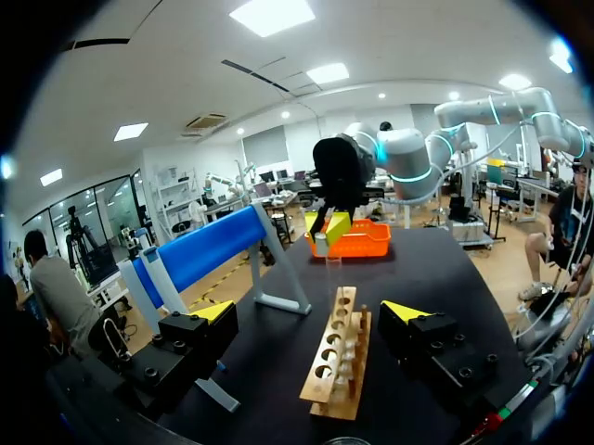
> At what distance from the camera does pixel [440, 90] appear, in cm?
The depth is 260.1 cm.
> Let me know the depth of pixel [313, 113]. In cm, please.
Depth: 453.9 cm.
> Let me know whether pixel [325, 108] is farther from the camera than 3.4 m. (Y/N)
Y
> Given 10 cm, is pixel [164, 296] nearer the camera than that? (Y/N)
N
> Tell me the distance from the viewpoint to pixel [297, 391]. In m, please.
It's about 0.250 m away.
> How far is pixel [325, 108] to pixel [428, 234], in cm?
Roughly 468.6 cm in a straight line.
